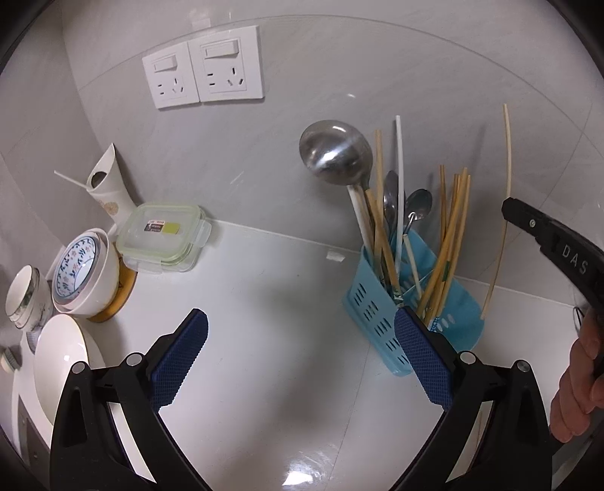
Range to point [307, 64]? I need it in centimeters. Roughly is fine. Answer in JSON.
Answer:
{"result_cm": 17}
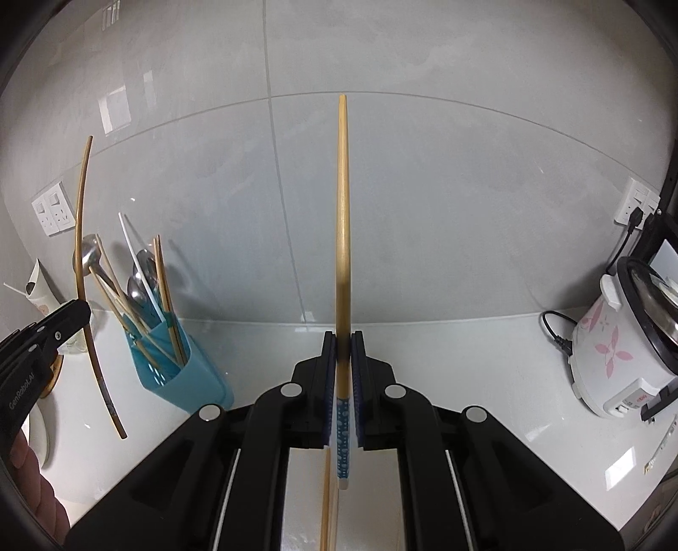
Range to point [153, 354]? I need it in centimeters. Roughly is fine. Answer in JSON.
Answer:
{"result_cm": 26}
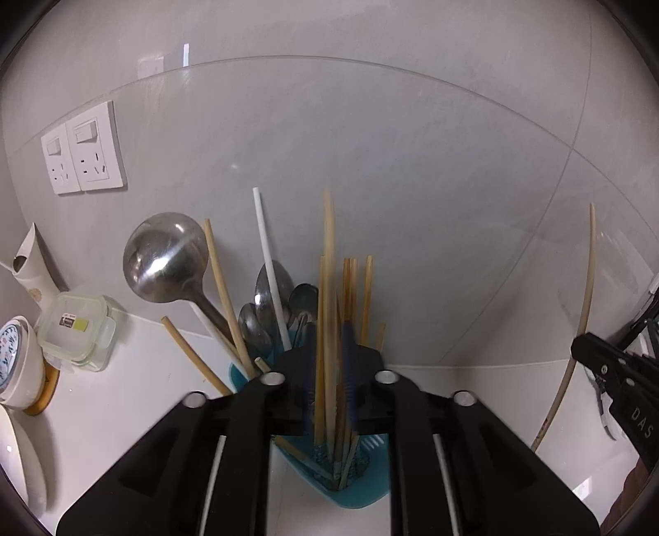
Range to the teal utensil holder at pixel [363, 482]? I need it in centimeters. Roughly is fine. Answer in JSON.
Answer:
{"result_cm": 20}
